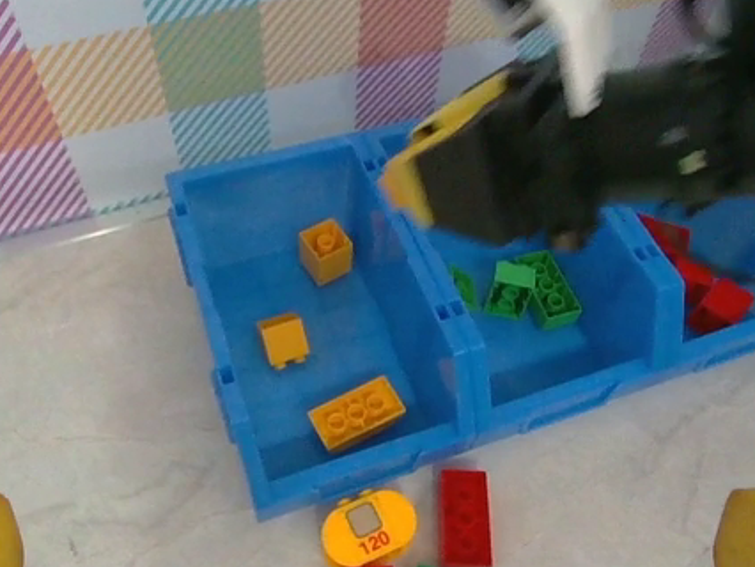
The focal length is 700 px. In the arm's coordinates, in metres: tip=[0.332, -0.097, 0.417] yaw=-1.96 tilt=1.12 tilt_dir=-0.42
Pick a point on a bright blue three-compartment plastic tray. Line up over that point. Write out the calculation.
Bright blue three-compartment plastic tray: at (479, 378)
Going straight down, the gripper lands: below the image
Gap right in the image ≈ 0.094 m
Gap up in the image ≈ 0.190 m
Image right, in the arm's axes = (cos(yaw), sin(yaw)) = (cos(-1.96), sin(-1.96)) = (-0.379, -0.925)
Image up, in the arm's axes = (-sin(yaw), cos(yaw)) = (0.925, -0.379)
Move = gap right × image right + gap up × image up = 0.094 × (-0.379, -0.925) + 0.190 × (0.925, -0.379) = (0.140, -0.159) m
Target = tip + move = (0.332, -0.097) + (0.140, -0.159) = (0.472, -0.256) m
Distance to move = √(0.140² + (-0.159)²) = 0.212 m
Lined up before the move (within 0.02 m)? 0.212 ≥ 0.02, so no
